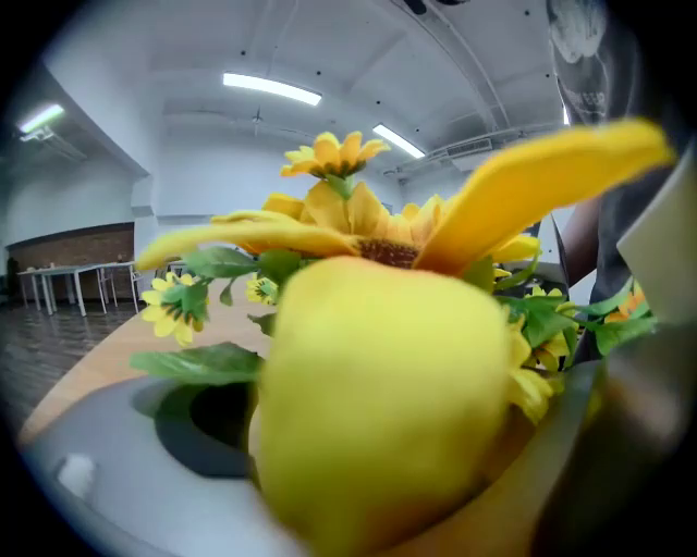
### How far does the point at (x=413, y=168) lie from the point of view of this shot? Reply in plain English.
That's 3.54 m.

### I want to know how far the point at (x=440, y=196) is from the camera. Reply in plain English.
About 3.55 m from the camera.

### depth of the point at (x=401, y=200)
Reply in plain English.
4.47 m.

### In this picture, how far from the camera is the point at (x=208, y=183)? Reply in plain English.
Roughly 2.05 m from the viewpoint.

### How far do you reckon the point at (x=386, y=203) is from the point at (x=383, y=180)? Reply in plain English.
That's roughly 0.66 m.

